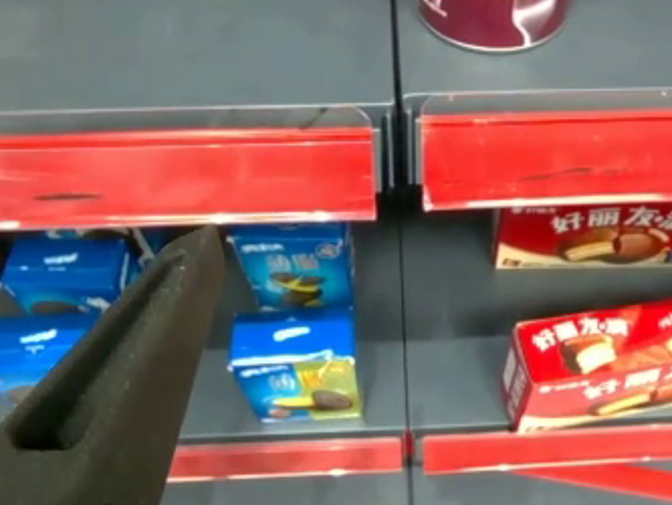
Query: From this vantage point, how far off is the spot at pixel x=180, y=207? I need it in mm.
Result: Approximately 315 mm
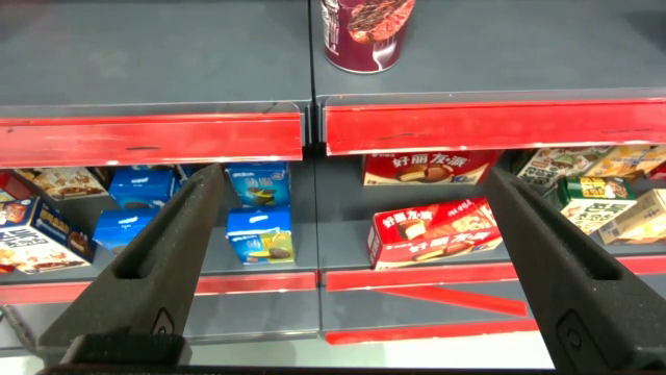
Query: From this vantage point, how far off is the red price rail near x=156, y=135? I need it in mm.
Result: Approximately 292 mm
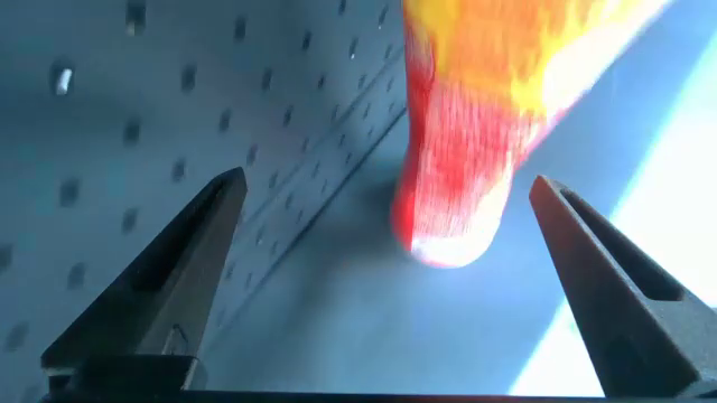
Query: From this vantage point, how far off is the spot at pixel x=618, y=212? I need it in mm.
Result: Approximately 234 mm
